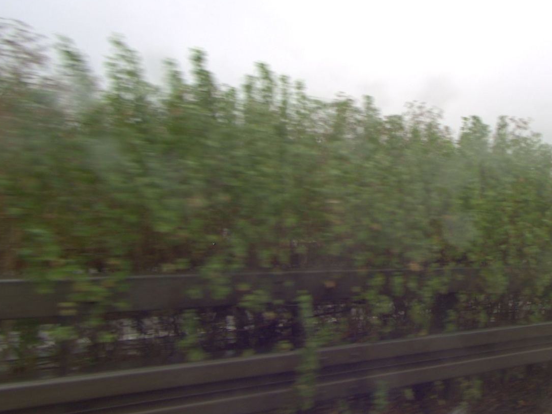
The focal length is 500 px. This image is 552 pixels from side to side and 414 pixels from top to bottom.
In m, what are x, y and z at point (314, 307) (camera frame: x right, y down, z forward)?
(0.22, 0.55, 2.85)

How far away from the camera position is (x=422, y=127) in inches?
127

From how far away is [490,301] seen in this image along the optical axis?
3.49 meters

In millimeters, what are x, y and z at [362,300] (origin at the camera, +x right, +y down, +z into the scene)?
(545, 562, 3078)

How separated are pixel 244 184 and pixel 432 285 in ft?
4.58

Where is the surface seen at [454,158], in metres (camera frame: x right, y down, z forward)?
(1.31, -0.34, 3.54)

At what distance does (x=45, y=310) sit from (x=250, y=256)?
1022 mm

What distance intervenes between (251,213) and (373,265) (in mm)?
868

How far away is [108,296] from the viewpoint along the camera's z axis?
2.57 m

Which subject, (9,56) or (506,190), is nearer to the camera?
(9,56)

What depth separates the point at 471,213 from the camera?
3.05 meters

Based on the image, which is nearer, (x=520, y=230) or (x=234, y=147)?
(x=234, y=147)

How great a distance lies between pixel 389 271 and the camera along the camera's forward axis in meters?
3.02

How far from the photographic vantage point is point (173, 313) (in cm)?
280

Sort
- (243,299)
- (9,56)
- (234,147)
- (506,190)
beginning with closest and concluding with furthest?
(243,299)
(234,147)
(9,56)
(506,190)

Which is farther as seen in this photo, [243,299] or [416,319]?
[416,319]

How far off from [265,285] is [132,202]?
802 mm

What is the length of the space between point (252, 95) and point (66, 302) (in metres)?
1.39

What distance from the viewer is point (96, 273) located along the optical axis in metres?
2.54

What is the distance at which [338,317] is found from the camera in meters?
2.91

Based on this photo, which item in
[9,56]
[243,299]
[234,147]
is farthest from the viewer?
[9,56]

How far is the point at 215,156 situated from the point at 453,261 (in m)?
1.75

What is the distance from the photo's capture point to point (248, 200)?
2.71m
